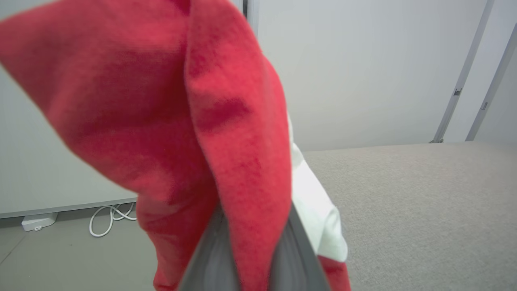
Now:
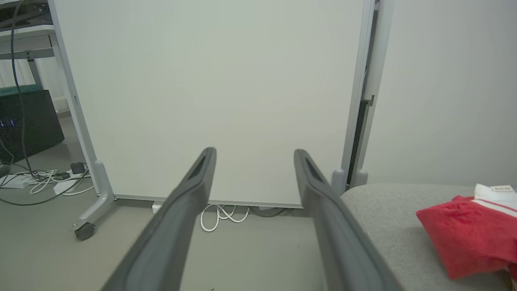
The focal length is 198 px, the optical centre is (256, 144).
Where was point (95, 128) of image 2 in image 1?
out of view
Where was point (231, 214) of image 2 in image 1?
[127, 213]
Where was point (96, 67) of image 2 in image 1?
out of view
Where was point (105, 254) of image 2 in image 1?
out of view
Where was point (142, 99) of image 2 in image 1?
out of view
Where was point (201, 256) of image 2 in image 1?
[90, 265]
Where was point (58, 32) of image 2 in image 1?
out of view
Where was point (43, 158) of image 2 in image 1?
out of view
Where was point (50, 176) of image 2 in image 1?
out of view
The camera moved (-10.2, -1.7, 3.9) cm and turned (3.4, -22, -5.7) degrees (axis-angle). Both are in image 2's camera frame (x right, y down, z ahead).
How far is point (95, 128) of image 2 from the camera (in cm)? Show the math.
Same point in image 1: out of view, so can't triangulate
Depth by eye ≈ 74.5 cm
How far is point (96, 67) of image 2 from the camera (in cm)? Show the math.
Same point in image 1: out of view, so can't triangulate
Depth by eye ≈ 65.5 cm
